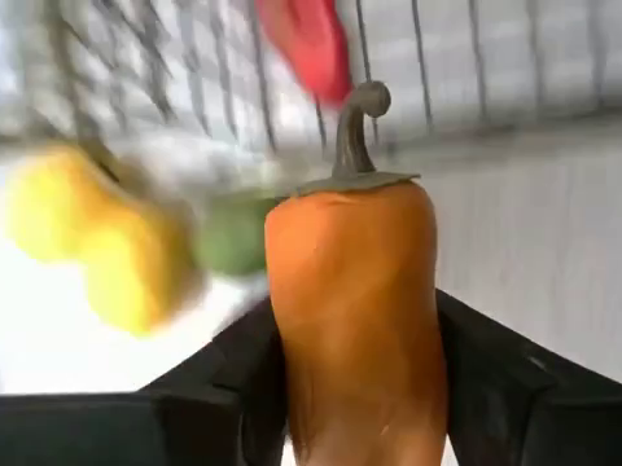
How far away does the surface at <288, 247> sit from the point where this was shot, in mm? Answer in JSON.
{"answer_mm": 77}

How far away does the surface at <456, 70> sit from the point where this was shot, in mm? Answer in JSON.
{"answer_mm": 232}

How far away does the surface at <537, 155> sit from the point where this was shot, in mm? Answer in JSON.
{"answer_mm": 227}

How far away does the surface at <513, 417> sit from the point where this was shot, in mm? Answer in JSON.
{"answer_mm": 61}

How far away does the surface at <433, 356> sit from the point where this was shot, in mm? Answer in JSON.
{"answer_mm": 80}

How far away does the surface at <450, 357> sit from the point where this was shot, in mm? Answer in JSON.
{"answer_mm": 83}

